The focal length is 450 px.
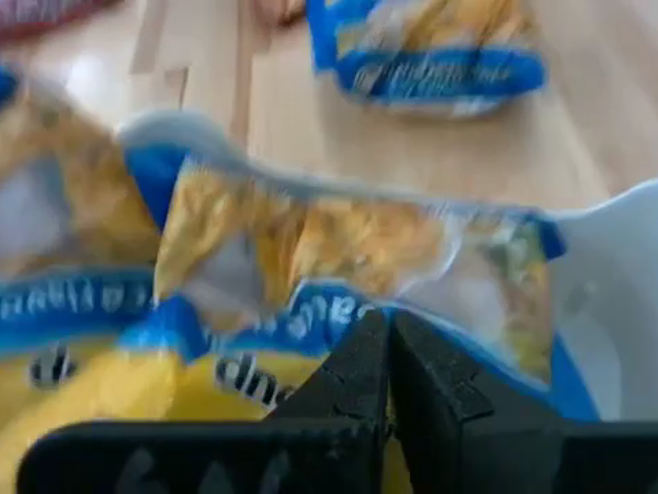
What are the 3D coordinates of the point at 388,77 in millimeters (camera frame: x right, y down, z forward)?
(31, -86, 225)

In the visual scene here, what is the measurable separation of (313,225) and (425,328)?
0.06 m

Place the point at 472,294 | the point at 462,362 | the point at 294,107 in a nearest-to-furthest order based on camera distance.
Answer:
the point at 462,362, the point at 472,294, the point at 294,107

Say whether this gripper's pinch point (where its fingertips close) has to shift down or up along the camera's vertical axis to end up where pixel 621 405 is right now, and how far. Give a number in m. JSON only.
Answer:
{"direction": "down", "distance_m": 0.035}

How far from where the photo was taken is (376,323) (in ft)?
0.32

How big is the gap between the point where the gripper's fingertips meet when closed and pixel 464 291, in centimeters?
2.5

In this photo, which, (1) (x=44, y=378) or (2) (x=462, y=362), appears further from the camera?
(1) (x=44, y=378)

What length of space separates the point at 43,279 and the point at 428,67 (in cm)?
19.5

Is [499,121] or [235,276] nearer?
[235,276]

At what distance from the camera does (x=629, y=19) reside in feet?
0.88

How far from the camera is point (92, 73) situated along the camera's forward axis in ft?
1.05

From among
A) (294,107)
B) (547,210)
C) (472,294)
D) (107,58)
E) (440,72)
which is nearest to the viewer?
(472,294)

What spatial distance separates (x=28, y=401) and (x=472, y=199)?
187 millimetres

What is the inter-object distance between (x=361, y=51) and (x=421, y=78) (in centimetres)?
3.6

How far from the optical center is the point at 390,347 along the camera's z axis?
0.09 meters

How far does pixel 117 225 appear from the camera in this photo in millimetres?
117

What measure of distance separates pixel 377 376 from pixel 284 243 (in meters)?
0.07

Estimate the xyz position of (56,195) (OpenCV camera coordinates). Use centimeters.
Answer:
(-6.6, -1.2, 11.0)

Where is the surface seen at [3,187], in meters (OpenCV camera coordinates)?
(-0.075, -0.014, 0.105)

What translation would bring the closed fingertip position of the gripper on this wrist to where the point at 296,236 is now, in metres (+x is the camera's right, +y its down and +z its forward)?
(-0.025, -0.023, 0.028)

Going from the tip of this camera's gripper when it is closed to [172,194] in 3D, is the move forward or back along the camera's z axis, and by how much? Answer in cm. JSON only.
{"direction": "forward", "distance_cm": 2.0}

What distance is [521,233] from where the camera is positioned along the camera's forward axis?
0.13 m

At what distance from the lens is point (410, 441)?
8.3 cm

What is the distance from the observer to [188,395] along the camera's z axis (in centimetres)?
9.0

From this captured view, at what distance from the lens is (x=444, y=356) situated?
78mm

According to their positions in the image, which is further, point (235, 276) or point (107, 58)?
point (107, 58)

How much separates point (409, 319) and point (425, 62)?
171mm
